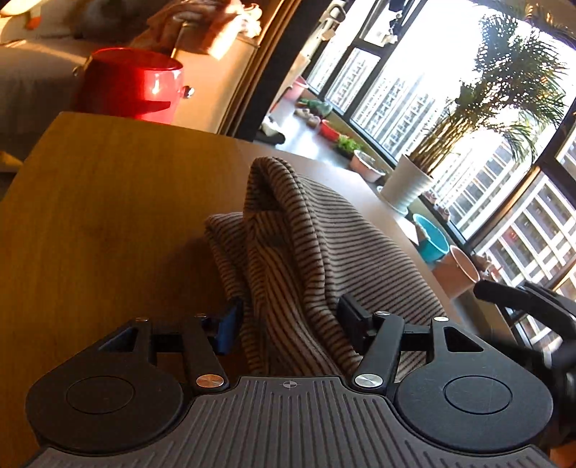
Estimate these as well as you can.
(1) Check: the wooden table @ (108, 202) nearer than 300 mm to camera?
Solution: yes
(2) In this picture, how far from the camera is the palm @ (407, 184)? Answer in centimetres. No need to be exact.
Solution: about 176 cm
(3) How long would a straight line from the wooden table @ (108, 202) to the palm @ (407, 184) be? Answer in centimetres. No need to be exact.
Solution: about 189 cm
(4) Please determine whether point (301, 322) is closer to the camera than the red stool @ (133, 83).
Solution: yes
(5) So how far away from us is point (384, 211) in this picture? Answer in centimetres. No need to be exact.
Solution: about 46 cm
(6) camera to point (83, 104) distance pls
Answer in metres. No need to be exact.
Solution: about 0.37 m
